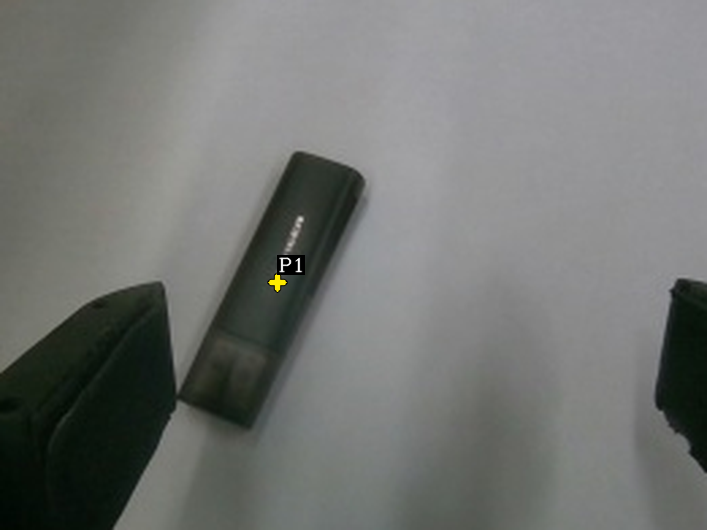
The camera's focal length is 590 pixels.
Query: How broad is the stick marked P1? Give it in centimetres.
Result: 1.7cm.
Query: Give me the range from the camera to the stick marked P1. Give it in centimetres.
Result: 12.6cm.
